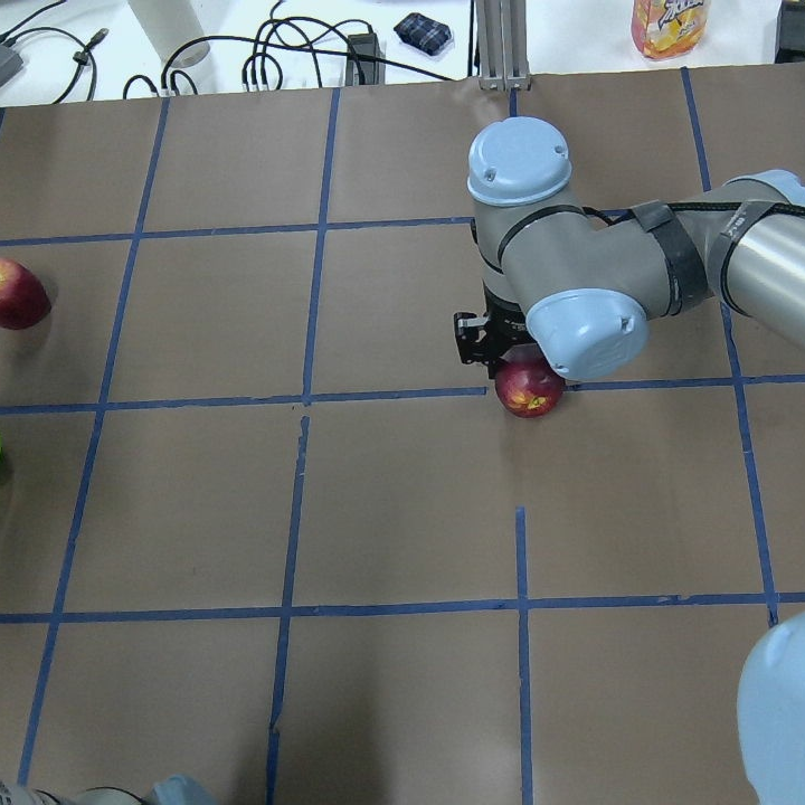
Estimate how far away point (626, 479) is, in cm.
83.3
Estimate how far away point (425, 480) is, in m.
0.844
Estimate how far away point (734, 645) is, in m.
0.759
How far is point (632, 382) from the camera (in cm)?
87.6
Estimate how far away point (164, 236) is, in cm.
99.7
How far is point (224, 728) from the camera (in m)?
0.752
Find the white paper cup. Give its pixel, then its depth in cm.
(170, 25), 116.7 cm
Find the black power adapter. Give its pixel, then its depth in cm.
(793, 43), 115.4 cm
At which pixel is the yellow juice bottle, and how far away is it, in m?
(661, 29), 1.146 m
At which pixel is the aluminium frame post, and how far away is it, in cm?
(503, 60), 102.6 cm
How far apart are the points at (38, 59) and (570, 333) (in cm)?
119.8
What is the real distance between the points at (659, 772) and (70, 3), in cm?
144.9
